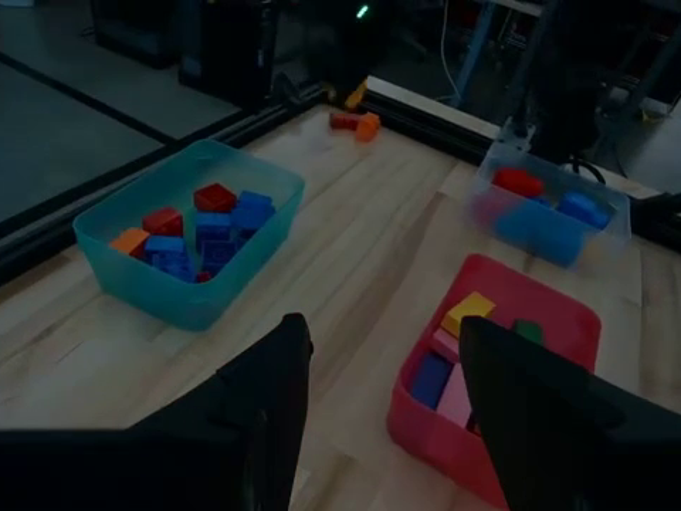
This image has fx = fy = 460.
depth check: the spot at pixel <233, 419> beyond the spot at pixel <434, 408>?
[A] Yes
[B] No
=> B
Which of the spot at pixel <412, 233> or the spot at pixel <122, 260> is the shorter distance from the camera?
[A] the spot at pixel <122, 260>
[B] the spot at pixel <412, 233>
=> A
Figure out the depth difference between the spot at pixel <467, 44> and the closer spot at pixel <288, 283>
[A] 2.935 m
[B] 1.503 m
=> A
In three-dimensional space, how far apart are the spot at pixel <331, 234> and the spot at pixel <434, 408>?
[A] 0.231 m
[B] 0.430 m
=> A
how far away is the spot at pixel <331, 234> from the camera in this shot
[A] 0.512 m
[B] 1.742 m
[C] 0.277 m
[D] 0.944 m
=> A
